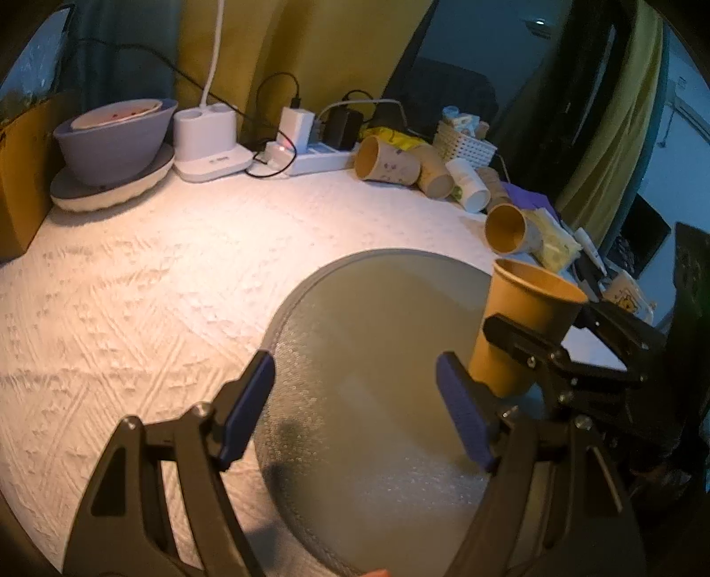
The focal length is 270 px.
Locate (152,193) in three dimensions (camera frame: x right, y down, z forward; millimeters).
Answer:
(-221, -104, 227)

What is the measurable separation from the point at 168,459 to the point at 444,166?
47.0 cm

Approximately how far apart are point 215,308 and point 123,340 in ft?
0.229

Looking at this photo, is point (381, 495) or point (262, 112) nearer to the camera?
point (381, 495)

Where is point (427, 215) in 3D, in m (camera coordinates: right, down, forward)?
(0.105, -0.102, 0.364)

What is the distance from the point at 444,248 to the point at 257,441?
11.08 inches

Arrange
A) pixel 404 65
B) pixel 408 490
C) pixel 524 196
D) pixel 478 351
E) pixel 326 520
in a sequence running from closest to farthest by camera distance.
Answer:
1. pixel 326 520
2. pixel 408 490
3. pixel 478 351
4. pixel 404 65
5. pixel 524 196

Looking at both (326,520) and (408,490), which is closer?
(326,520)

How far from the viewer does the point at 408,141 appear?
0.414 meters

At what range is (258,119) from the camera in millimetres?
327

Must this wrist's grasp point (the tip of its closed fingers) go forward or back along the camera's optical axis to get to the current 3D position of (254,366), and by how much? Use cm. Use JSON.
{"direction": "back", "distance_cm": 3.2}

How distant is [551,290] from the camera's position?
0.525 ft

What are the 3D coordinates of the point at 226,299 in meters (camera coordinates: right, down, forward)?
(-0.087, 0.008, 0.174)

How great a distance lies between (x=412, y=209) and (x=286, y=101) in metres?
0.242

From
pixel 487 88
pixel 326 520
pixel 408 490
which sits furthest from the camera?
pixel 487 88

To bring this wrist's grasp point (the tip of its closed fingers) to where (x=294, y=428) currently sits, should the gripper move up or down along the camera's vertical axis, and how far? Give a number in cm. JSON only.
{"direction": "down", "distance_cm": 4.0}

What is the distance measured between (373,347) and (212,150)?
31.6 centimetres

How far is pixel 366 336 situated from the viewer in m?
0.186

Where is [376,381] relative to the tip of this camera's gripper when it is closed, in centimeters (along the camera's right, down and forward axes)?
(1.5, 2.3, 3.2)

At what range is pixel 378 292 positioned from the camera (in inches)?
8.67

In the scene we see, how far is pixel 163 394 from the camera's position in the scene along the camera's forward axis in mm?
114

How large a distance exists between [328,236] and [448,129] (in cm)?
36.7

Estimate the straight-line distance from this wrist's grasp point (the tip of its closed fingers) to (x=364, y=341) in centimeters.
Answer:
5.2

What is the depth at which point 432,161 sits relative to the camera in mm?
392

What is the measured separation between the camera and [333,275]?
0.721 ft

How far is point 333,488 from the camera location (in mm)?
110

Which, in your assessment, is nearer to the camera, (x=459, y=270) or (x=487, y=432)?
(x=487, y=432)
